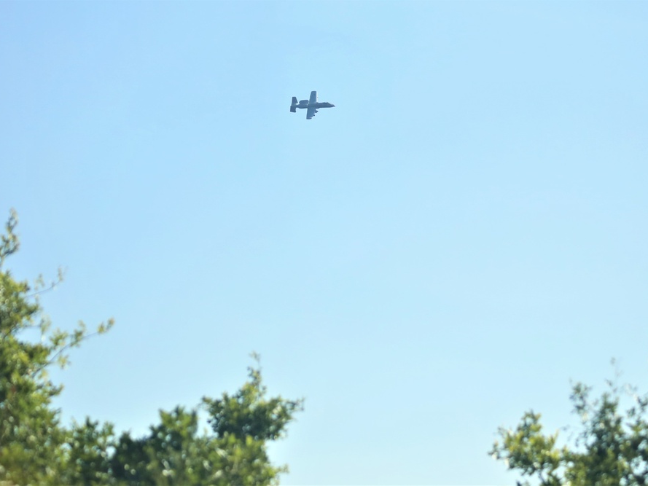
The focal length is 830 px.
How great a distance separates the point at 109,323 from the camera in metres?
44.6

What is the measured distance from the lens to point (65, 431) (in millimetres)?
37522

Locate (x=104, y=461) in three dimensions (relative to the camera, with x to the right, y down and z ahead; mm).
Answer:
(-9521, 9488, 36004)

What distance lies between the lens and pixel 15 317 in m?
42.4

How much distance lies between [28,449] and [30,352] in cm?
705

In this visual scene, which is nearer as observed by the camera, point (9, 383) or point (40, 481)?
point (40, 481)

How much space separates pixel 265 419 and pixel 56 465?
41.2 ft

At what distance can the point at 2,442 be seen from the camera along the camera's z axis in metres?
35.9

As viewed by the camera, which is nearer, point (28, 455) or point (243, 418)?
point (28, 455)

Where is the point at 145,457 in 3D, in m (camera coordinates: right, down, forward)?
(-7.60, 9.11, 35.30)

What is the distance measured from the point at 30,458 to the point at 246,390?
1335 cm

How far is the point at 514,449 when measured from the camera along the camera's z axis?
38681mm

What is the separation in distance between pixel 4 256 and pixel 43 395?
9375 millimetres

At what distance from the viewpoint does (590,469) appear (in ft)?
125

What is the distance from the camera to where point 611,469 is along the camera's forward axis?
1481 inches

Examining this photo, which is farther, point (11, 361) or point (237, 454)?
point (11, 361)

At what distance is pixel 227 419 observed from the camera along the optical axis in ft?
144

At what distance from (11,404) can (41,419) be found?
153cm

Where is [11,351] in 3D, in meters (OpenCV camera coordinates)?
(-15.04, 5.22, 39.88)

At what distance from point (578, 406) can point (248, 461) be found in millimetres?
16472

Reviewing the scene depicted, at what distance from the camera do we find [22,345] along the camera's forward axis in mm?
41689
